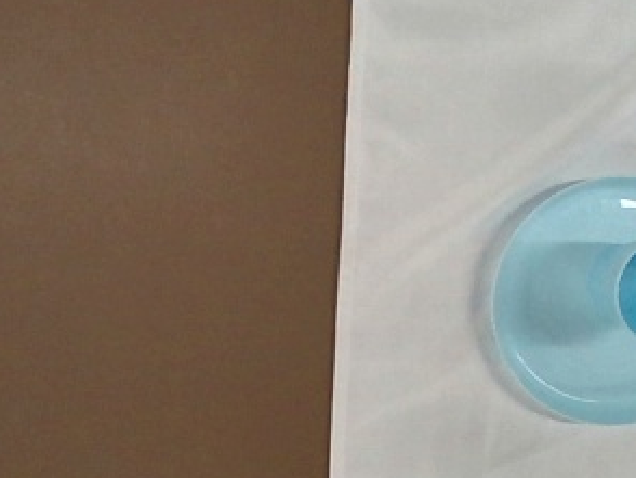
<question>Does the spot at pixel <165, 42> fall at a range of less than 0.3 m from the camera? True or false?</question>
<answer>False.</answer>
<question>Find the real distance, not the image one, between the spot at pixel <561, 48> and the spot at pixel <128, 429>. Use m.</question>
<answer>0.428</answer>
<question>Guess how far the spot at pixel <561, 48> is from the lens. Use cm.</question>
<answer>61.9</answer>
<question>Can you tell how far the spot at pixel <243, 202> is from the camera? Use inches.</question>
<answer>24.7</answer>
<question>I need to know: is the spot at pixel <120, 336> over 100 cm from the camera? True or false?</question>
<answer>False.</answer>
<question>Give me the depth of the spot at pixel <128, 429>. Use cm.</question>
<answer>63.4</answer>
